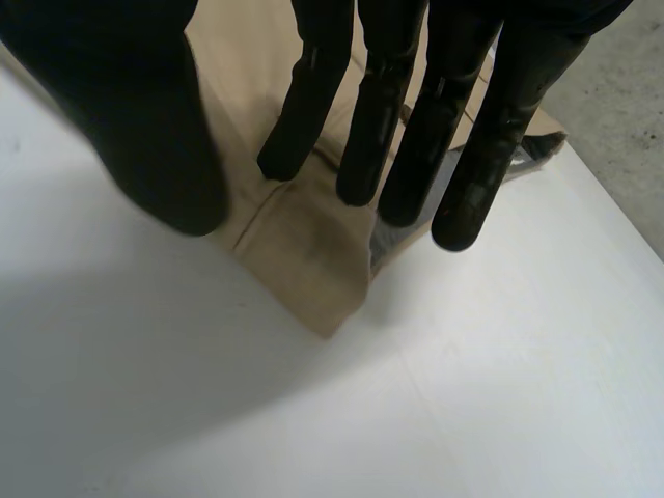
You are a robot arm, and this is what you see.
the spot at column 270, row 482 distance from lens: 0.209 m
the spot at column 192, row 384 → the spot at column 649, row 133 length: 0.608 m
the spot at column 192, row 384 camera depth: 0.216 m
